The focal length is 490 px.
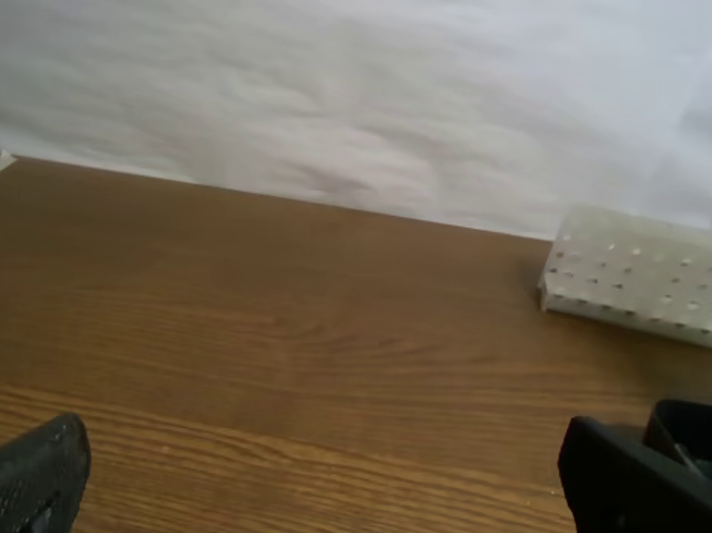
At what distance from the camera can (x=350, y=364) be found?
37.4 centimetres

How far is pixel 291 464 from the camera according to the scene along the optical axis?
0.290 m

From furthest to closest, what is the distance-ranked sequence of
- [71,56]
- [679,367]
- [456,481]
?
[71,56] > [679,367] > [456,481]

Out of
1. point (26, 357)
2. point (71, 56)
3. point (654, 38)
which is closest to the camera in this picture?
point (26, 357)

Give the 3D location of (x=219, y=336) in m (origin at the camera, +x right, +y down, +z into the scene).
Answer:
(-0.109, 0.055, 0.379)

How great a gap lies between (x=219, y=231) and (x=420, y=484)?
347 mm

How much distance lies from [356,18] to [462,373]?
394mm

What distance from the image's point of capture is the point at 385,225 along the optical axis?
60.5cm

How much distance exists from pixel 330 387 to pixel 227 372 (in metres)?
0.076

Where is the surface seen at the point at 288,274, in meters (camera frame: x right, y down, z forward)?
(-0.067, 0.008, 0.471)

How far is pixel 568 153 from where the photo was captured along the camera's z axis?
0.583 meters

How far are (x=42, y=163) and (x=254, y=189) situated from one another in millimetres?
288

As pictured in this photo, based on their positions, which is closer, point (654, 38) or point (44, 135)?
point (654, 38)

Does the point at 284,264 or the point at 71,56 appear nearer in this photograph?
the point at 284,264

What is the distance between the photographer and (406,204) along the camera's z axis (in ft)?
2.061

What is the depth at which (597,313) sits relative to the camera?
477 millimetres

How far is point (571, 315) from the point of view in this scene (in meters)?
0.483

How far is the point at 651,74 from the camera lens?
53.8 centimetres

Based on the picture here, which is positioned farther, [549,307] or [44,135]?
[44,135]

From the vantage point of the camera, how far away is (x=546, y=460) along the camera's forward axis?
0.324 metres

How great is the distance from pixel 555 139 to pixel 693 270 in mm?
212

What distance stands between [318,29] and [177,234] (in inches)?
10.91

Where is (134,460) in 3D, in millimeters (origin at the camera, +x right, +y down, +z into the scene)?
(-130, 114, 274)
